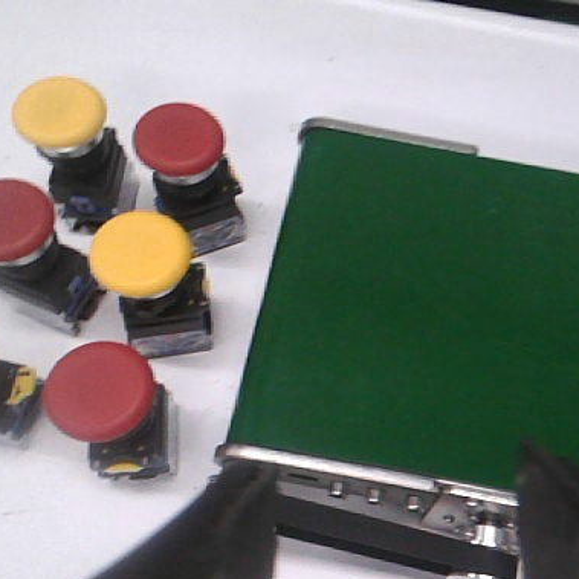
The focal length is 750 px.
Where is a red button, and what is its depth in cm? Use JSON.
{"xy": [100, 390], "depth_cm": 27.0}
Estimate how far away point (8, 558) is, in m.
0.31
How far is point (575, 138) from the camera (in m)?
0.43
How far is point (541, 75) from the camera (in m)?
0.45
